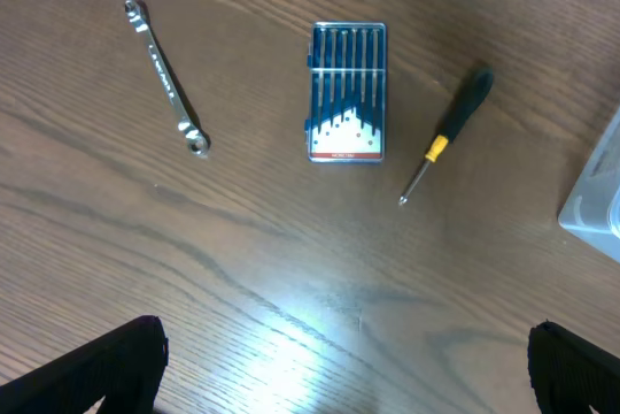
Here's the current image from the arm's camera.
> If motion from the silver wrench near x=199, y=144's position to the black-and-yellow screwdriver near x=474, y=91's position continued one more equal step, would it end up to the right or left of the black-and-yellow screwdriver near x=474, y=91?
right
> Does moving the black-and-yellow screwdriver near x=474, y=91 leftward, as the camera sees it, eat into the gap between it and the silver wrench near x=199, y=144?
yes
